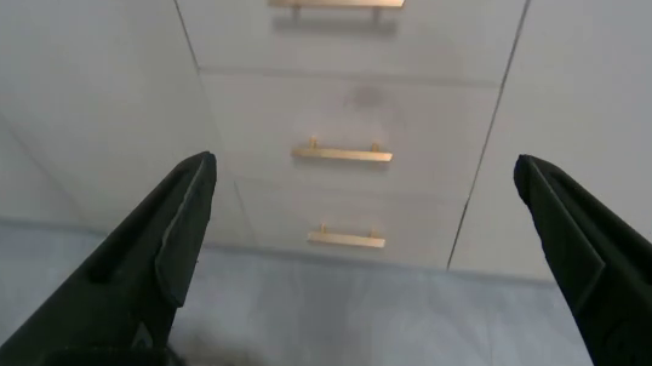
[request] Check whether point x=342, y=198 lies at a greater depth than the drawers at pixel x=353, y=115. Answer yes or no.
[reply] Yes.
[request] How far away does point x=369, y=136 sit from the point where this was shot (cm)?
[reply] 60.5 centimeters.
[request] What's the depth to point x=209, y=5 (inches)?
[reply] 19.0 inches.
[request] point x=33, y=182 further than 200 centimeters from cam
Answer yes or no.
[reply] No.
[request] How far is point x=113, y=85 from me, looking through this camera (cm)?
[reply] 60.1 centimeters.
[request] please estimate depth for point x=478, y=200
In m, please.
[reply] 0.677 meters.
